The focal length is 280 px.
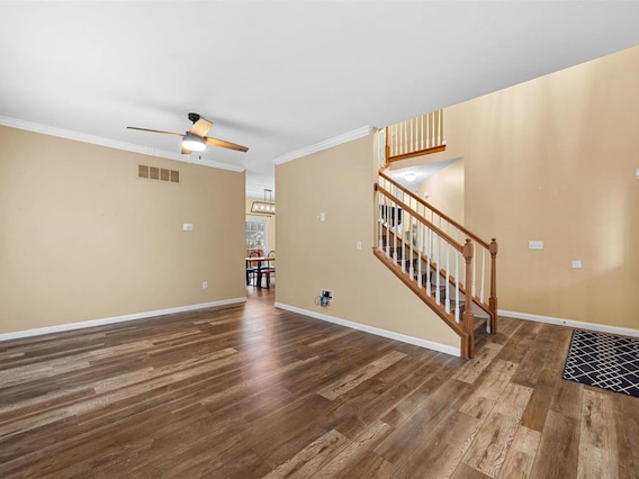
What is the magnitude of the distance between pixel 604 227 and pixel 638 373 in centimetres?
207

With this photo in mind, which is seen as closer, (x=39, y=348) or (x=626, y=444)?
(x=626, y=444)

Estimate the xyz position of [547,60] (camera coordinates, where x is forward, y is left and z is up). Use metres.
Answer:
(2.24, -1.91, 1.50)

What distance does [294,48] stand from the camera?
2.24 m

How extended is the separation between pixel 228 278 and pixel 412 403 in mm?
4391

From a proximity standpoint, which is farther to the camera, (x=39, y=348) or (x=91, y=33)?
(x=39, y=348)

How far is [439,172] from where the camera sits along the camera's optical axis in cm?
576

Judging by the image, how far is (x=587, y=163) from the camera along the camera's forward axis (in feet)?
12.3

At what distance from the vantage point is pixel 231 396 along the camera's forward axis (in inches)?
91.5

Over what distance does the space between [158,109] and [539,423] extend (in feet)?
15.0

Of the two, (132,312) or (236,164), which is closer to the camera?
(132,312)

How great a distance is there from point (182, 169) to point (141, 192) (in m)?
0.79

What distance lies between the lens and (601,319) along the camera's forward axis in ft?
12.0

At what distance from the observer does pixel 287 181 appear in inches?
205

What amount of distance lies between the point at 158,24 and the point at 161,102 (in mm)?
1273

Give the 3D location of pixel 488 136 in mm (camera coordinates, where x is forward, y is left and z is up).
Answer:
(4591, -2874, 1739)

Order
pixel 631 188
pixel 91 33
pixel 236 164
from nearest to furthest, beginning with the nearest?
1. pixel 91 33
2. pixel 631 188
3. pixel 236 164

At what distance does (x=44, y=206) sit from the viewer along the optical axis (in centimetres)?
399

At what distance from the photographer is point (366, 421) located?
1946 mm

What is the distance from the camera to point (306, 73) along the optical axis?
2.58 m

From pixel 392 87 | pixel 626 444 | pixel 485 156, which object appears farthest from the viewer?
pixel 485 156

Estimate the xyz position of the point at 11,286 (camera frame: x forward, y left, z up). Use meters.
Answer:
(3.78, 3.87, -0.59)

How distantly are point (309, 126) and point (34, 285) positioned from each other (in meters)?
4.20
